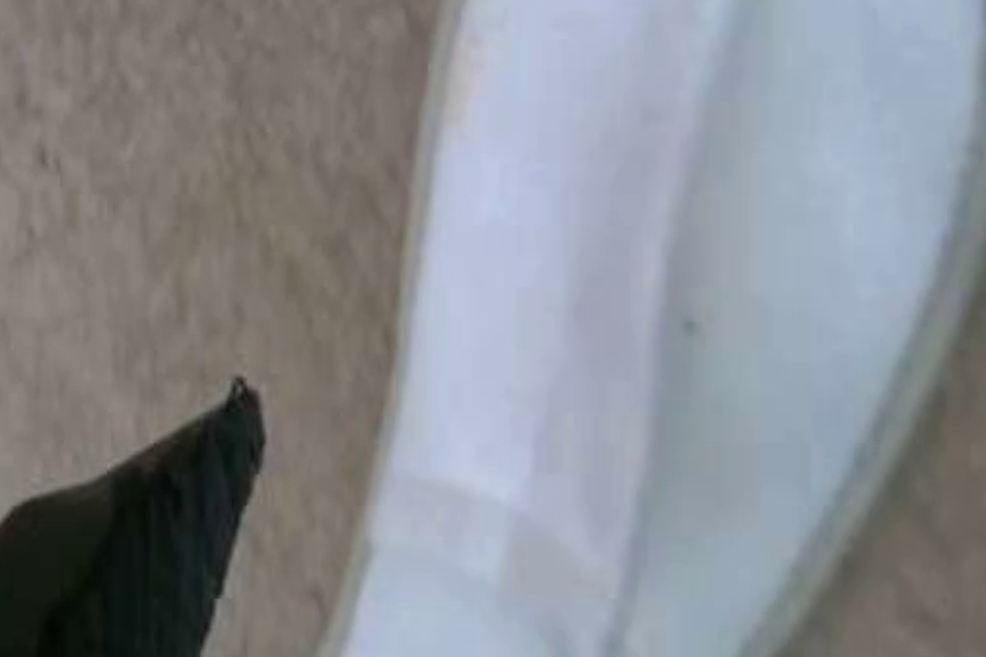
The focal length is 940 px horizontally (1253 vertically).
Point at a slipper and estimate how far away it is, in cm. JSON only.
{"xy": [732, 61], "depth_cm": 16.5}
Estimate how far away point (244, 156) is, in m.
0.211
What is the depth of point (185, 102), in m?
0.215
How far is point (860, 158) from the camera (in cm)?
16.1
